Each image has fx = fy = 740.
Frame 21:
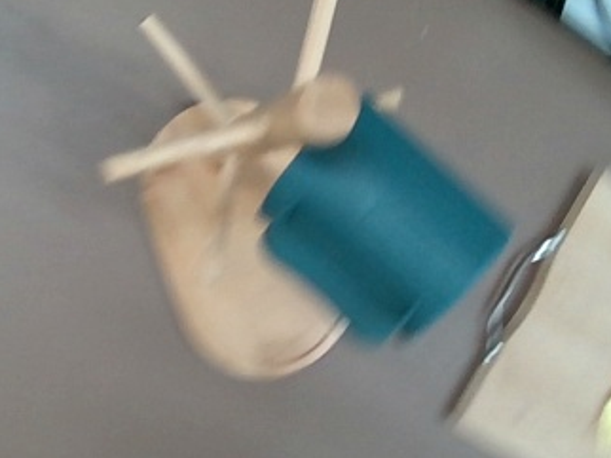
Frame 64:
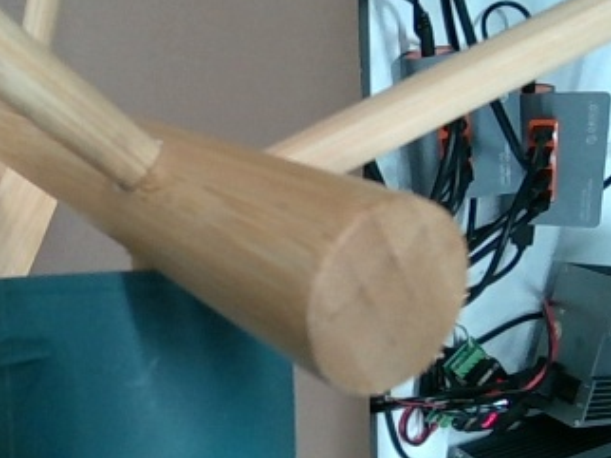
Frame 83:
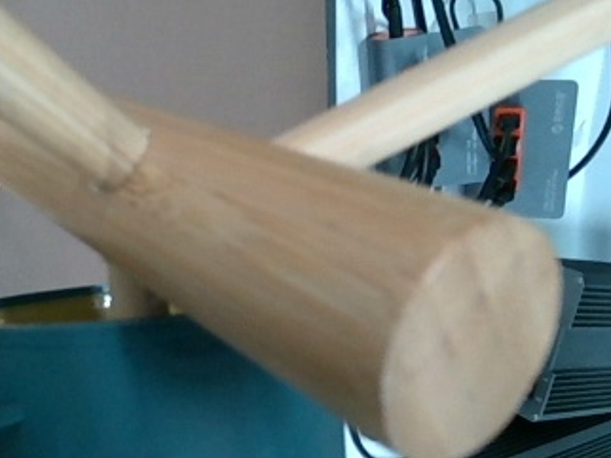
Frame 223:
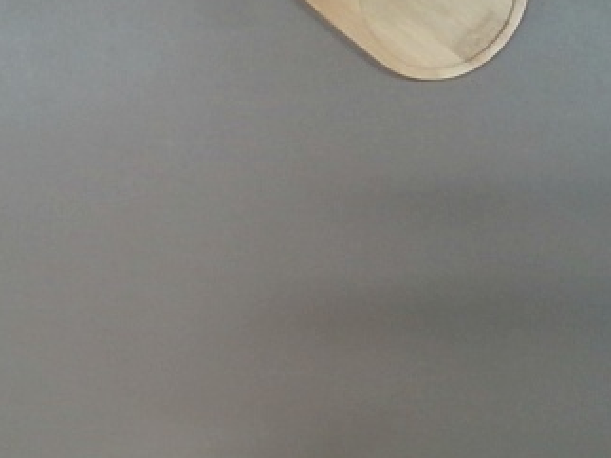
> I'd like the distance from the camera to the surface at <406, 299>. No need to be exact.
Roughly 64 centimetres from the viewpoint.
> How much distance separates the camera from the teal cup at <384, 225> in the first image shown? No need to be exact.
It's 34 centimetres away.
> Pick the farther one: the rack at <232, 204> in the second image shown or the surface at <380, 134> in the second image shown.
The more distant is the surface at <380, 134> in the second image shown.
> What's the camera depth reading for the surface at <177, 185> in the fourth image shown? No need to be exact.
61 centimetres.
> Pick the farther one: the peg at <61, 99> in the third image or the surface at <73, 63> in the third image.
The surface at <73, 63> in the third image lies farther out.
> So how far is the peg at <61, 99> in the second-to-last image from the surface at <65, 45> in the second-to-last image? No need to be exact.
About 26 centimetres.
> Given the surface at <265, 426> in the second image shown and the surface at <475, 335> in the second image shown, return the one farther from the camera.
The surface at <475, 335> in the second image shown lies farther out.
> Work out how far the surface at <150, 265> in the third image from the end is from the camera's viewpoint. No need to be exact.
Depth: 12 centimetres.
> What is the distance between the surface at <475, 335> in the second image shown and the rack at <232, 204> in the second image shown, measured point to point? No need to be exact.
My estimate is 51 centimetres.
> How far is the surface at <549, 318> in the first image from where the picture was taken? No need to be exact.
The surface at <549, 318> in the first image sits about 63 centimetres away.
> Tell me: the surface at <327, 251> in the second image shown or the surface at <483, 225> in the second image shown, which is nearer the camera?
It's the surface at <327, 251> in the second image shown.
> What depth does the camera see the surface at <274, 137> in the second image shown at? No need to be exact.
Close to 42 centimetres.
